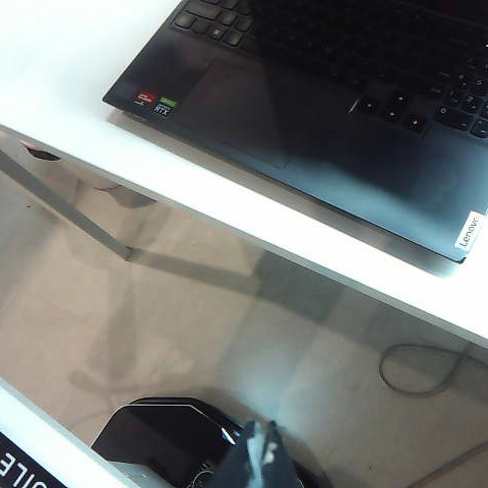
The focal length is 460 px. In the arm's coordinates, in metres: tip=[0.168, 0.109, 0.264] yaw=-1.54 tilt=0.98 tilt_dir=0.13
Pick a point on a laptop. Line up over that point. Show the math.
Laptop: pixel (389, 109)
Going straight down, the gripper lands at: (371, 449)
Error right in the image ≈ 0.044 m
Error up in the image ≈ 0.260 m
Image right, in the arm's axes = (cos(yaw), sin(yaw)) = (cos(-1.54), sin(-1.54)) = (0.031, -1.000)
Image up, in the arm's axes = (-sin(yaw), cos(yaw)) = (1.000, 0.031)
Move = error right * image right + error up * image up = 0.044 * (0.031, -1.000) + 0.260 * (1.000, 0.031) = (0.261, -0.036) m
Target = tip + move = (0.168, 0.109) + (0.261, -0.036) = (0.429, 0.073) m
Length of the move = sqrt(0.261^2 + (-0.036)^2) = 0.263 m
Lined up already (within 0.02 m)? 0.263 >= 0.02, so no
